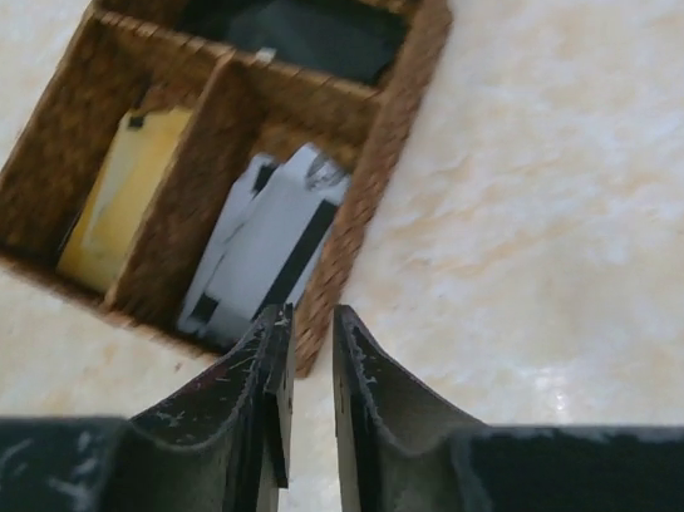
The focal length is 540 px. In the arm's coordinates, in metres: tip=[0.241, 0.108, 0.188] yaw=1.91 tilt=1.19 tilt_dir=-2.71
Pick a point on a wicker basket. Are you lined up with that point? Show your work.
Wicker basket: pixel (270, 106)
Spot straight below the gripper: (376, 367)
Offset right in the picture ≈ -0.059 m
Offset up in the picture ≈ 0.155 m
Picture right, in the arm's axes = (cos(yaw), sin(yaw)) = (cos(1.91), sin(1.91)) = (-0.333, 0.943)
Picture up, in the arm's axes = (-sin(yaw), cos(yaw)) = (-0.943, -0.333)
Move = offset right × picture right + offset up × picture up = -0.059 × (-0.333, 0.943) + 0.155 × (-0.943, -0.333) = (-0.127, -0.107) m
New position = tip + move = (0.241, 0.108) + (-0.127, -0.107) = (0.114, 0.001) m
Distance to move = √((-0.127)² + (-0.107)²) = 0.166 m
Lined up (within 0.02 m)? 0.166 ≥ 0.02, so no
